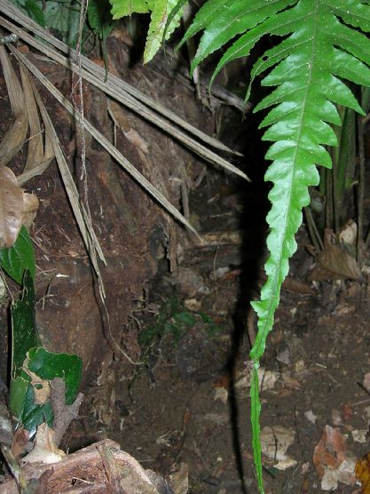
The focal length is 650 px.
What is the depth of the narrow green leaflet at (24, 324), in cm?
48.3
